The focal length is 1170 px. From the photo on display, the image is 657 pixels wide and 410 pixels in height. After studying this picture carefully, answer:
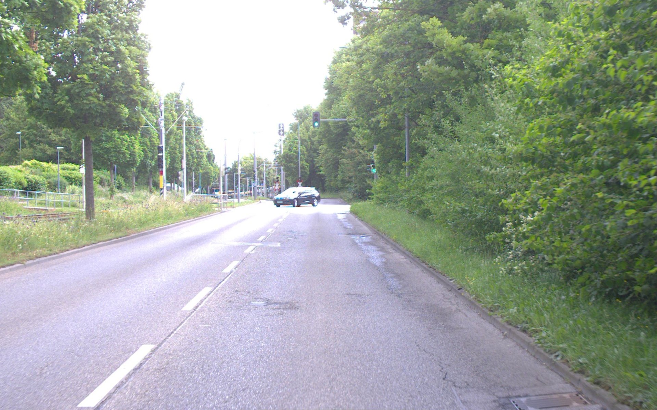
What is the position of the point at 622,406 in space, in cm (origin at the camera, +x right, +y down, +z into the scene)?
(195, 135, 773)

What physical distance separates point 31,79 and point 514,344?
1270 cm

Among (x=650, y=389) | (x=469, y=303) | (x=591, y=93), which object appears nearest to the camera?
(x=650, y=389)

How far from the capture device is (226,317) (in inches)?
542

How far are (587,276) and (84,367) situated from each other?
5.36 metres

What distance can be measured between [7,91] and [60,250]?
3.92 m

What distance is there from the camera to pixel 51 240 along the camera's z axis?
24322 millimetres

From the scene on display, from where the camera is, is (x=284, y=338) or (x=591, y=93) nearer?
(x=591, y=93)

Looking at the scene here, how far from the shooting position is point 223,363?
1018cm

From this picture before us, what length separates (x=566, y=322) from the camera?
1052 cm

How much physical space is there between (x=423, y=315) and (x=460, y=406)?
19.0 ft

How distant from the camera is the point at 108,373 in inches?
375

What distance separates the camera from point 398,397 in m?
8.57

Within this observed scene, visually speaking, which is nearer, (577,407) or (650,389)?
(650,389)

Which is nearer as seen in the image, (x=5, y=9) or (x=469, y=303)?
(x=469, y=303)

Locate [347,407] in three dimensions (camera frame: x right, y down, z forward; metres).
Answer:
(0.15, 1.43, 8.16)

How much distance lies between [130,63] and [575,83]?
23812 mm

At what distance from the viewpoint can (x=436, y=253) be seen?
22.2m

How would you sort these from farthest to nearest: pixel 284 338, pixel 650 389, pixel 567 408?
pixel 284 338, pixel 567 408, pixel 650 389

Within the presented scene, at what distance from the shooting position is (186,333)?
1219 cm

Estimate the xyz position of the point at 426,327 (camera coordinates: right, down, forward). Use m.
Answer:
(1.10, 1.38, 12.83)

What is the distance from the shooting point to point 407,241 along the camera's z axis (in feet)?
94.9

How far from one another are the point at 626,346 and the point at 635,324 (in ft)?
3.03
